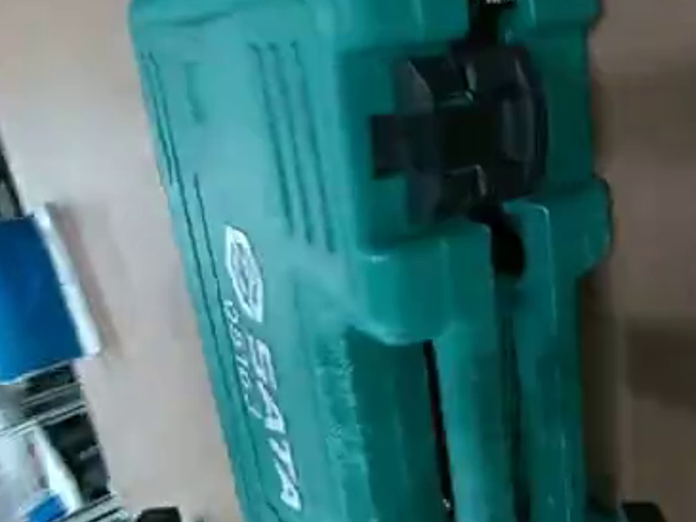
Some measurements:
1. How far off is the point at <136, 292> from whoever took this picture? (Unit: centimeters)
87.4 cm
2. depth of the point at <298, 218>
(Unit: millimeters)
252 mm
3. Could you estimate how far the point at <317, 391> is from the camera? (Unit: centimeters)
28.1 cm
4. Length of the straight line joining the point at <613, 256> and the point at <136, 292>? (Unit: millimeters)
703 mm
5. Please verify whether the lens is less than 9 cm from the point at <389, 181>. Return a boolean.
false
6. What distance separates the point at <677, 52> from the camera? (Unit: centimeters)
21.0 cm
